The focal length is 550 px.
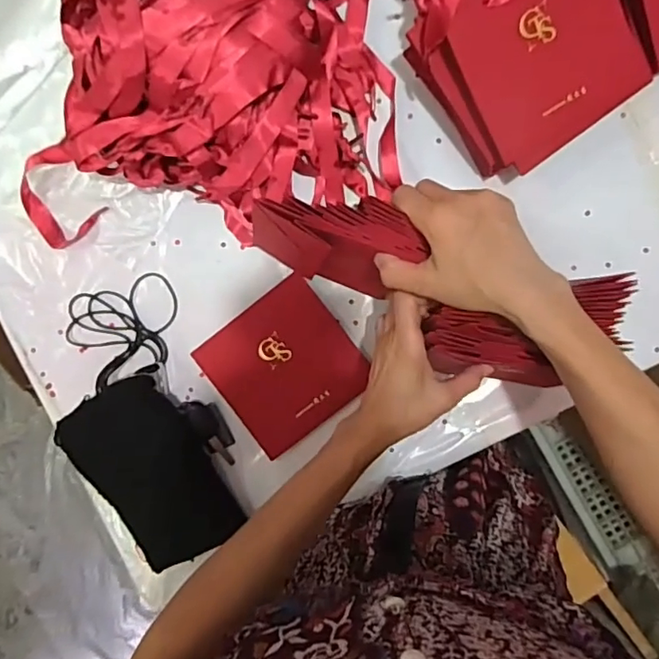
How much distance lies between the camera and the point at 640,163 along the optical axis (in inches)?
20.99

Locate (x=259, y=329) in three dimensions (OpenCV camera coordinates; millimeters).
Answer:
(-71, 0, 559)

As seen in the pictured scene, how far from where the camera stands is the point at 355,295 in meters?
0.563

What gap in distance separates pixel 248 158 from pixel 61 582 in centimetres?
131.3

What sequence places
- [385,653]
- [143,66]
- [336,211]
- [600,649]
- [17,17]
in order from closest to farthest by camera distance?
[385,653] < [600,649] < [336,211] < [143,66] < [17,17]

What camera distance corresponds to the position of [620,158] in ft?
1.758

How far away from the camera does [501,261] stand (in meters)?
0.382

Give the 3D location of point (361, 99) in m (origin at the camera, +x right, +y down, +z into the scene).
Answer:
(0.031, -0.222, 0.532)

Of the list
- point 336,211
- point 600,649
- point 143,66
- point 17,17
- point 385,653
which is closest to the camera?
point 385,653

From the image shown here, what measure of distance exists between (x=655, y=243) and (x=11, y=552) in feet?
5.054

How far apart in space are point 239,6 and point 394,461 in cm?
44.5

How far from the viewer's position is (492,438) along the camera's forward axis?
0.564 meters

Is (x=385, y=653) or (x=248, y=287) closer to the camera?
(x=385, y=653)

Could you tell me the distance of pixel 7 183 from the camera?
563 millimetres

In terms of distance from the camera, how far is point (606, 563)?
0.997 m

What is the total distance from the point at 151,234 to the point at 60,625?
4.221ft

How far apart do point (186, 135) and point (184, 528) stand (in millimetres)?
385

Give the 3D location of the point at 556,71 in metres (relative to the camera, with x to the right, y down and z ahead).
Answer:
(0.195, -0.221, 0.472)

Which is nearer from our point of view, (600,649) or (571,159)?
(600,649)

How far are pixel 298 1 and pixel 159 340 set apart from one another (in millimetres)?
346

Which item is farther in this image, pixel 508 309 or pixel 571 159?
pixel 571 159

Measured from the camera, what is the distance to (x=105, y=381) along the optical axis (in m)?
0.528

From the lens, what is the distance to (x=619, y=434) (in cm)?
36.3
